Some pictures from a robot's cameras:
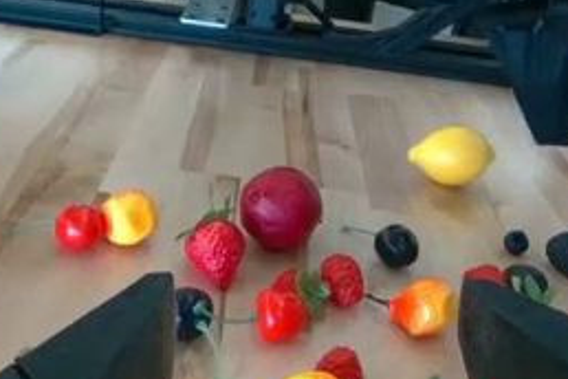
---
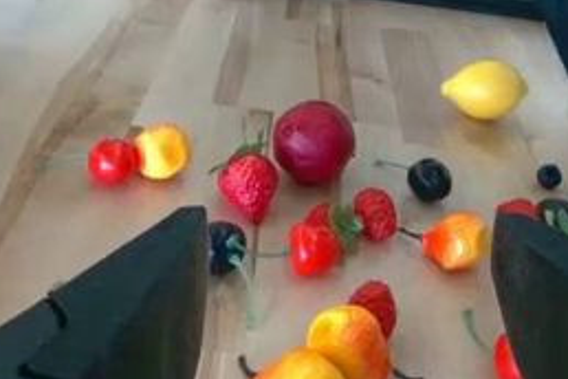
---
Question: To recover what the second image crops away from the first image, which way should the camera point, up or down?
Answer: Up

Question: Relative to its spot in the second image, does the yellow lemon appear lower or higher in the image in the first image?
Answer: Lower

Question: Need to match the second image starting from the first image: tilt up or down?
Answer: Down

